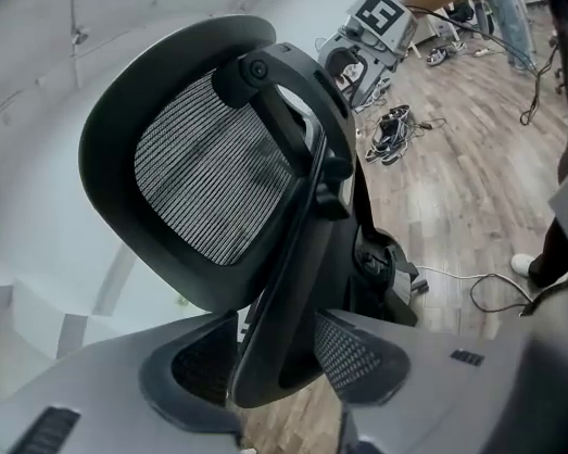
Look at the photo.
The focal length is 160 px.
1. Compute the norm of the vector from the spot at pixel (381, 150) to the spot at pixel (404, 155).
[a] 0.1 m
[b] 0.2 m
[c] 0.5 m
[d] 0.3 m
[d]
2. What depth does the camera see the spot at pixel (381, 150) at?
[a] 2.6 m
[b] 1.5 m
[b]
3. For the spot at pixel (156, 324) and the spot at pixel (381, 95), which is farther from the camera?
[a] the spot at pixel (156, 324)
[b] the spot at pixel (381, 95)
[b]
